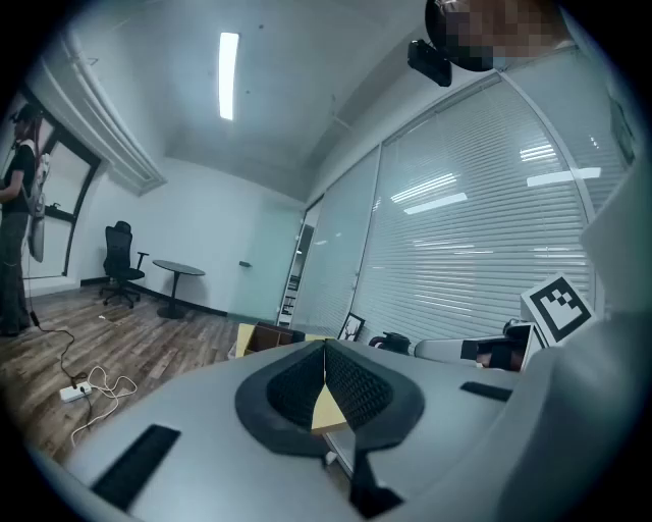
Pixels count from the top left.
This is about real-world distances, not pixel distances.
> Determine the distance from the point at 194,197 to the point at 184,277. Roughly is fine.
About 1.4 m.
> quick q: the point at 204,246 under 4.6 m from the cam?
Yes.
> Find out if the box near 268,334 is farther than 1.2 m from the camera
No.
> From where this photo was taken, how far away is the point at 291,240? Roughly is fine.
About 2.9 m.
> Checking: how far is the point at 291,240 from the box near 268,334? Roughly is fine.
About 2.5 m.
